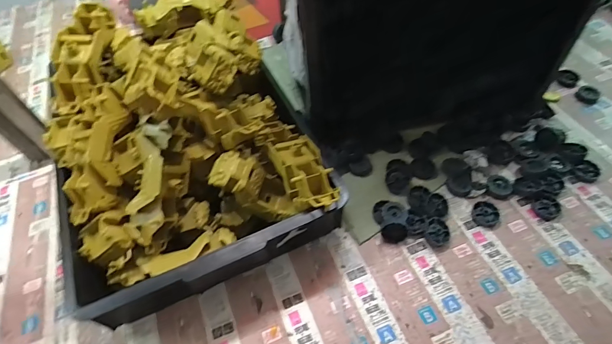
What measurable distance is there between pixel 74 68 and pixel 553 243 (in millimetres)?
702

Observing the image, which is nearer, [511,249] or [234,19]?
[511,249]

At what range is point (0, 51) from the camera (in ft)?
2.606

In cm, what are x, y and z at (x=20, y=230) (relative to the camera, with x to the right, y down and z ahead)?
(-44.2, 9.0, 56.2)

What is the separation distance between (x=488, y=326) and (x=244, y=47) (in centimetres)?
51.7

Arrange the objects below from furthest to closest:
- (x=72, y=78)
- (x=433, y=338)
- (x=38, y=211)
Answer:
(x=38, y=211)
(x=72, y=78)
(x=433, y=338)

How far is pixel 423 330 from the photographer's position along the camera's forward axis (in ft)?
1.482

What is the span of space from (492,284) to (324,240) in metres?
0.229

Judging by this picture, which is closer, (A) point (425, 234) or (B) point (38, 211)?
(A) point (425, 234)

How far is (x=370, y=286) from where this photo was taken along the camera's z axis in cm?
49.0

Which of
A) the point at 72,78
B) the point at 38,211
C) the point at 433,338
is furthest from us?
the point at 38,211

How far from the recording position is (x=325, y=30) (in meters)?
0.651

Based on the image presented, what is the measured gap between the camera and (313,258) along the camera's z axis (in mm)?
516

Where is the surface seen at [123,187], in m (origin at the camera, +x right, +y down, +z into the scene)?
(-0.238, 0.020, 0.475)

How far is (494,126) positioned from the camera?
592 millimetres

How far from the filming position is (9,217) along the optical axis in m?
0.577

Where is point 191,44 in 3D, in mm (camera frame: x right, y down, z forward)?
(-171, -192, 546)

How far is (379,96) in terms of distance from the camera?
0.644 meters

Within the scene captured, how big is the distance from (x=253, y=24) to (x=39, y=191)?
0.563 meters

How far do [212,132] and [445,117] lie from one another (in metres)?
0.384

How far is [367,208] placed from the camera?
0.552 m

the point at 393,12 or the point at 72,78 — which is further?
the point at 393,12
